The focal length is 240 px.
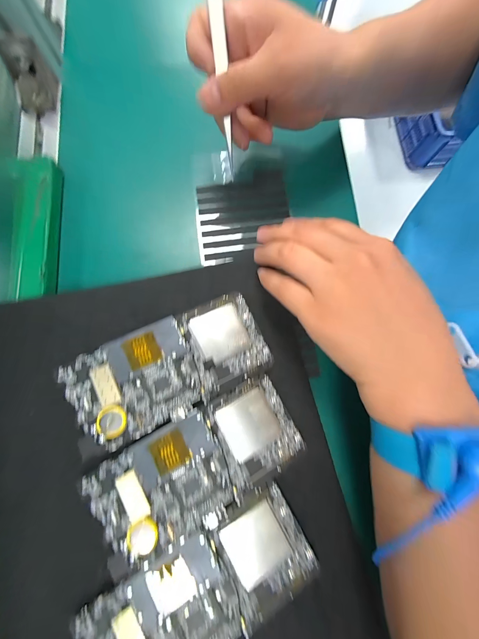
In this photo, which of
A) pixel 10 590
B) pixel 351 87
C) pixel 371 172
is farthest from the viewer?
pixel 371 172

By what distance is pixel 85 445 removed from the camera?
17.6 cm

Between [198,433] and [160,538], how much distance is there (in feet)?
0.24

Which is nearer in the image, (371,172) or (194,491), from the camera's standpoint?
(194,491)

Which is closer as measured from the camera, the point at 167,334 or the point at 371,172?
the point at 167,334

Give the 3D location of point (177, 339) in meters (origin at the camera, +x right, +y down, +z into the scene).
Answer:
(-0.050, 0.016, 0.196)

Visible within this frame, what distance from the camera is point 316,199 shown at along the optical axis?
250 mm

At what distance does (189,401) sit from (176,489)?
0.203 feet

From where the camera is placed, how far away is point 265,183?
251 millimetres

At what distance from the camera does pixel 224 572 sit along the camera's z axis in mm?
171

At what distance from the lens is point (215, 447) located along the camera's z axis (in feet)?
0.61

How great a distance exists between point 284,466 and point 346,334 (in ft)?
0.39

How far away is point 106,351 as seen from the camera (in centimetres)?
18.9

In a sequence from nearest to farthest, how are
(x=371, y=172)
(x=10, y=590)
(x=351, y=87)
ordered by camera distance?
(x=10, y=590), (x=351, y=87), (x=371, y=172)

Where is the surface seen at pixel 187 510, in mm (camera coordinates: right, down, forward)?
(-37, 138, 175)

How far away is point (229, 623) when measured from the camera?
0.17 metres

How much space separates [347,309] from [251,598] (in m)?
0.21

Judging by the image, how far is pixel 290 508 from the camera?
187 millimetres

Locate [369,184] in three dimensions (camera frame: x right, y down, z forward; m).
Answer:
(0.607, -0.627, 1.132)

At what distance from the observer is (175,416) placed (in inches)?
7.33

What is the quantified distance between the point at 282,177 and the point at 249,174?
0.04 meters

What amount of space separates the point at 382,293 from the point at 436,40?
25.6cm

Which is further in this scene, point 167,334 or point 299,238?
point 167,334
